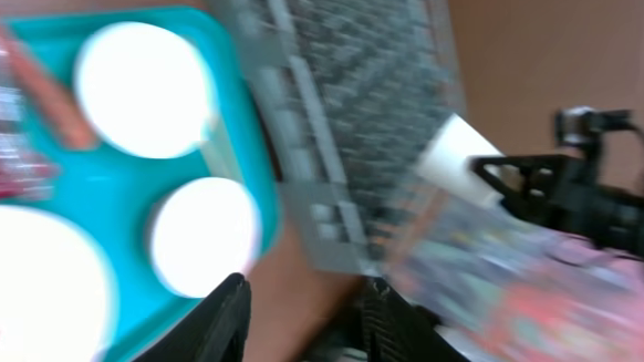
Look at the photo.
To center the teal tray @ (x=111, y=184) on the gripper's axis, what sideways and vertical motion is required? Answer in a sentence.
Shift 18.3 cm to the left and 9.2 cm down.
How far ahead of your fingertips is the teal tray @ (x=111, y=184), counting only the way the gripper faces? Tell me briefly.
Close to 22.0 cm.
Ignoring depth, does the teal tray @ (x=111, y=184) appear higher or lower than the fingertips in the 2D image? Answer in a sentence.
In the 2D image, the teal tray @ (x=111, y=184) appears higher than the fingertips.
